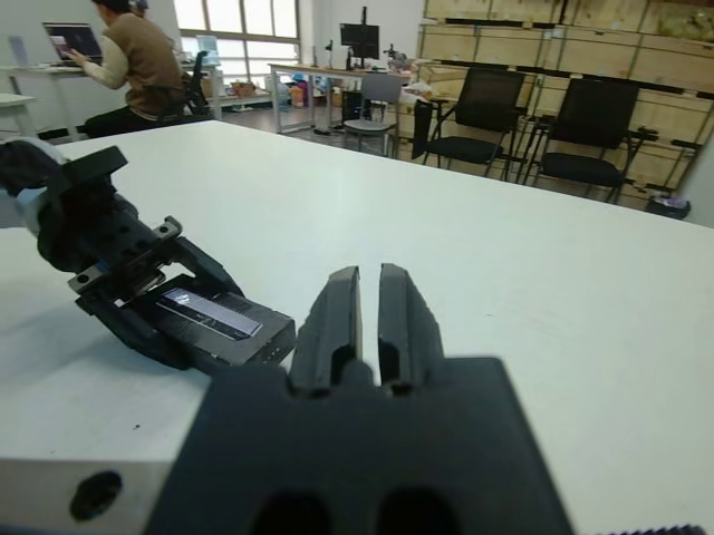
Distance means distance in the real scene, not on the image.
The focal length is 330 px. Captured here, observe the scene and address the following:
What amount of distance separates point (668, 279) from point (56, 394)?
21.01 inches

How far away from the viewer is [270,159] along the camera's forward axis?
638mm

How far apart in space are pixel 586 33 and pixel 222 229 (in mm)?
2834

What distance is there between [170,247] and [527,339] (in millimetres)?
275

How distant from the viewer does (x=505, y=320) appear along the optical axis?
0.273 m

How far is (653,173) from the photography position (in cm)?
219.6

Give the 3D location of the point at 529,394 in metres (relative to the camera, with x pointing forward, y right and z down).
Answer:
(0.213, 0.104, 0.070)

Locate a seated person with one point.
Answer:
[127,61]

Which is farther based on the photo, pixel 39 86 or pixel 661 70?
pixel 39 86

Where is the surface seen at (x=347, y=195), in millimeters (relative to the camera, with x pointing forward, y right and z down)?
(497, -31, -136)

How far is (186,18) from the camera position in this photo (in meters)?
3.551

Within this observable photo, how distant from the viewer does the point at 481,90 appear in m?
2.346

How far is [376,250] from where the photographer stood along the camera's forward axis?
359mm

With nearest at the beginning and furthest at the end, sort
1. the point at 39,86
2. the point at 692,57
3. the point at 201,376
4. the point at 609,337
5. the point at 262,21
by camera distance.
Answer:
the point at 201,376 → the point at 609,337 → the point at 692,57 → the point at 39,86 → the point at 262,21

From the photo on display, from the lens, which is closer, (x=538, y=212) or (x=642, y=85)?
(x=538, y=212)

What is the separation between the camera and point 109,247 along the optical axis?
0.695 feet

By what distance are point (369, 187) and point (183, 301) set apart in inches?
14.71

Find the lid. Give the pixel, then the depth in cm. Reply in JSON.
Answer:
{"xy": [212, 315], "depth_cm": 22.5}

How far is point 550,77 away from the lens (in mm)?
2293
